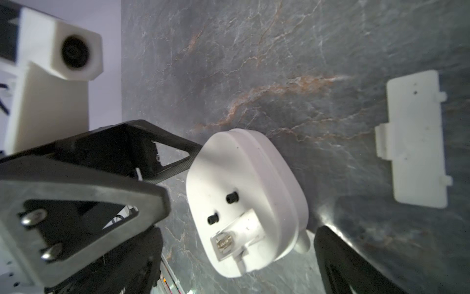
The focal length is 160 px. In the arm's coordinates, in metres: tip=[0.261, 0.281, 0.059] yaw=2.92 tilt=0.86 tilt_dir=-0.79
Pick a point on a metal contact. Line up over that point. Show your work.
Metal contact: pixel (224, 241)
Going straight down, the gripper lands at: (249, 229)
Error right in the image ~ -0.018 m
Error up in the image ~ -0.012 m
Image right, in the arm's axes = (cos(yaw), sin(yaw)) = (cos(2.92), sin(2.92)) = (-0.976, 0.220)
Image up, in the arm's axes = (-sin(yaw), cos(yaw)) = (-0.220, -0.976)
Move = error right * image right + error up * image up = -0.018 * (-0.976, 0.220) + (-0.012) * (-0.220, -0.976) = (0.020, 0.008) m
Target = tip + move = (0.261, 0.281) + (0.020, 0.008) = (0.281, 0.289) m
Distance to move = sqrt(0.020**2 + 0.008**2) = 0.022 m
Lined up to begin with (within 0.02 m)? 0.022 >= 0.02, so no
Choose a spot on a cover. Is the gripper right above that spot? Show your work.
Cover: pixel (412, 140)
Going straight down, the gripper lands at: (249, 229)
Error right in the image ~ 0.069 m
Error up in the image ~ 0.053 m
Image right, in the arm's axes = (cos(yaw), sin(yaw)) = (cos(2.92), sin(2.92)) = (-0.976, 0.220)
Image up, in the arm's axes = (-sin(yaw), cos(yaw)) = (-0.220, -0.976)
Move = error right * image right + error up * image up = 0.069 * (-0.976, 0.220) + 0.053 * (-0.220, -0.976) = (-0.079, -0.037) m
Target = tip + move = (0.261, 0.281) + (-0.079, -0.037) = (0.182, 0.244) m
Distance to move = sqrt((-0.079)**2 + (-0.037)**2) = 0.087 m
Lined up (within 0.02 m)? 0.087 >= 0.02, so no
